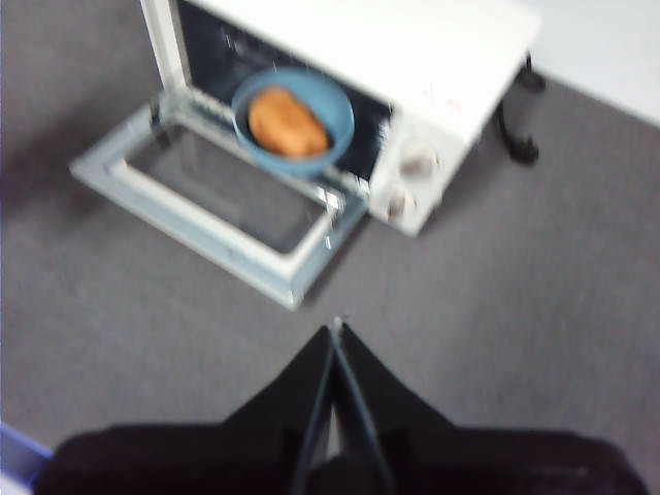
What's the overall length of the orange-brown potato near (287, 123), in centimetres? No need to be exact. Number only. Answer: 9
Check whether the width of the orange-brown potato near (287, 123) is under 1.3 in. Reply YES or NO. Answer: NO.
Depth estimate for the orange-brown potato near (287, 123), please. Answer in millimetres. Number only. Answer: 450
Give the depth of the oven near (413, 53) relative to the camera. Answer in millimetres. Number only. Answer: 424
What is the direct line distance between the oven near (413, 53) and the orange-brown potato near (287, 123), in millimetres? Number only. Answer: 133
